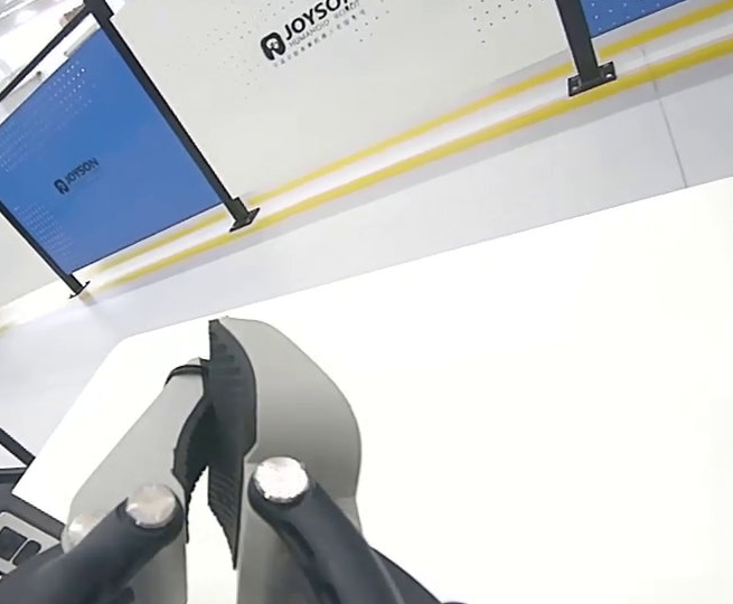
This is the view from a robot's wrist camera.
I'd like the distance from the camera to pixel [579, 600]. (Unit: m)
About 0.26 m.
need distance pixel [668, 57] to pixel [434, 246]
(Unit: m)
Looks like 0.92 m.
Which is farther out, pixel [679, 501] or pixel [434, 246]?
Pixel [434, 246], I'd say.
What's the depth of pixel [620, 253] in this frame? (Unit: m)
It's roughly 0.41 m from the lens.
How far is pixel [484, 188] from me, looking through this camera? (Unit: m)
Somewhere near 1.74 m.
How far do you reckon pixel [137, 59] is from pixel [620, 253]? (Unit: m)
Roughly 2.06 m.
